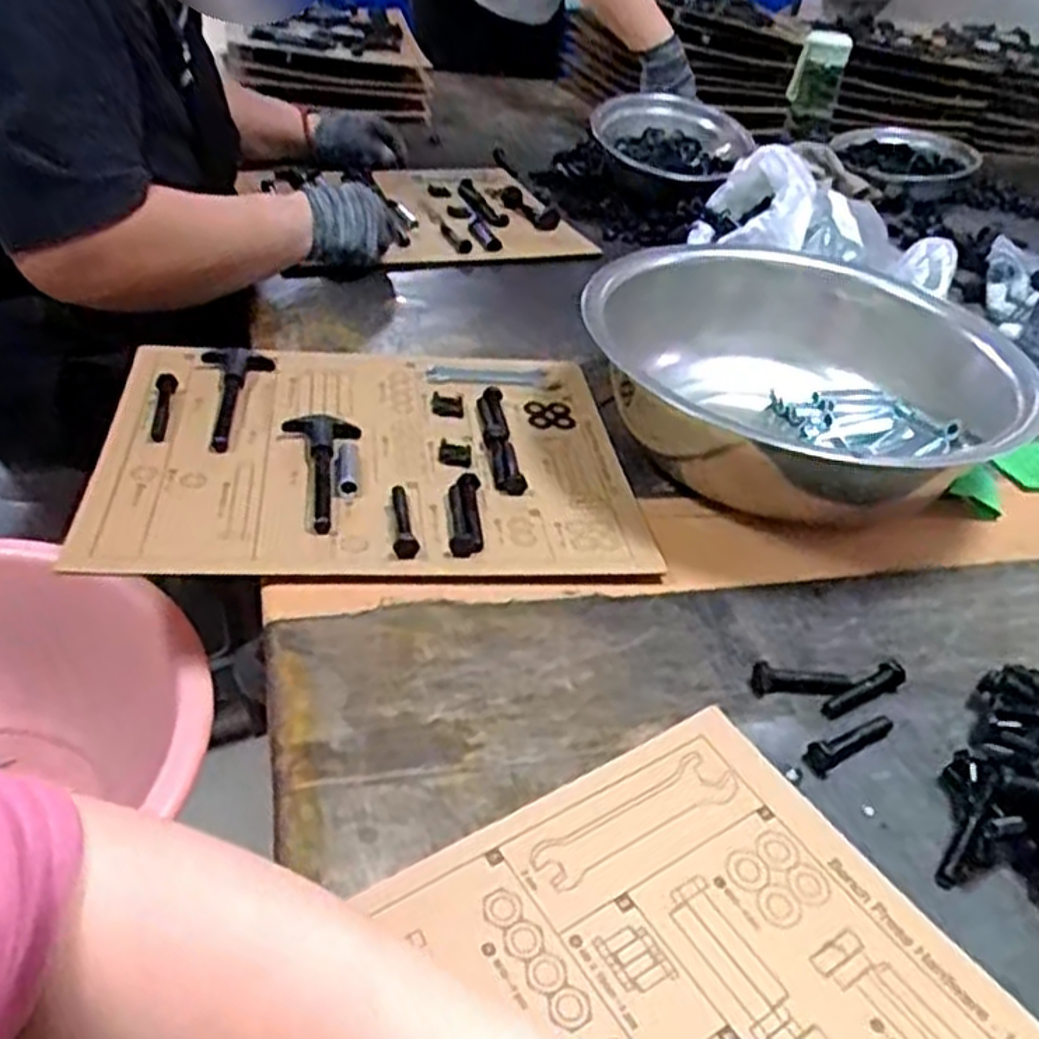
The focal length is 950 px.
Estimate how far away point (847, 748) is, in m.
0.527
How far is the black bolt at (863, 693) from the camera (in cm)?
56.6
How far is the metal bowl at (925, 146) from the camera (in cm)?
150.5
